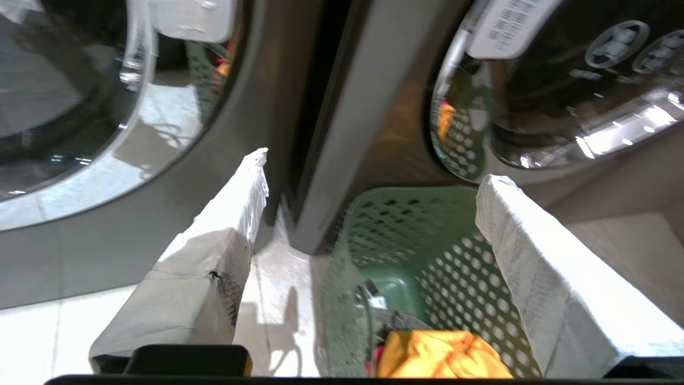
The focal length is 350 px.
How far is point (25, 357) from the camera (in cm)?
52.4
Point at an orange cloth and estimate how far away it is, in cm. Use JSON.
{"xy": [424, 353], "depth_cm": 50.2}
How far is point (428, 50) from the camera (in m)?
0.293
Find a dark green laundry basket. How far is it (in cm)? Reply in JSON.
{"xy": [412, 246], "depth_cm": 65.1}
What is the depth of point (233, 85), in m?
0.286
